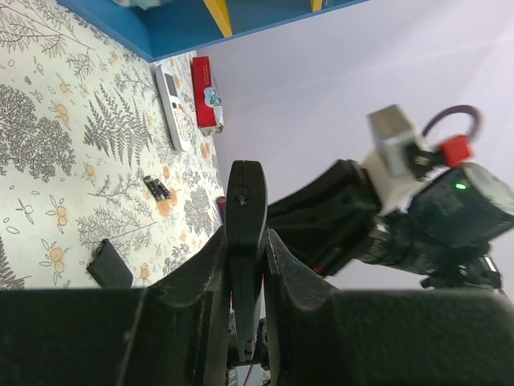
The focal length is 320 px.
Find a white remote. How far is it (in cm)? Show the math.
Position in the image: (181, 133)
Edge pixels: (161, 64), (186, 151)
Span in the image = sqrt((186 - 161)**2 + (151 - 64)**2) = 91 px
Actual span ~ 14.5 cm
Depth = focal length * actual span / span in the image = 320 * 14.5 / 91 = 51.0 cm
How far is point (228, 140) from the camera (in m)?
0.875
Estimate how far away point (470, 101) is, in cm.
75.5
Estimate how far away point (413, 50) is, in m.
0.780
